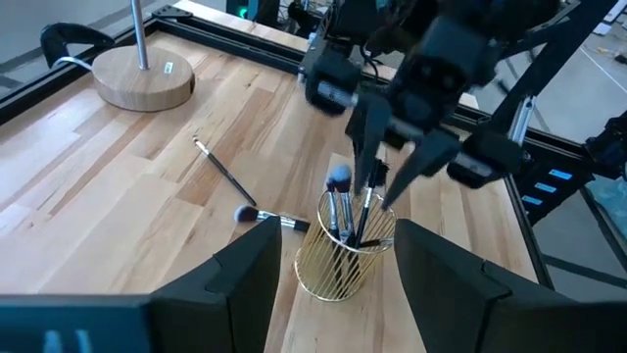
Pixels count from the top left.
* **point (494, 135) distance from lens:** 10 inches.
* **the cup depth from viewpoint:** 11 inches.
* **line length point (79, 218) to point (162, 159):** 5 inches.
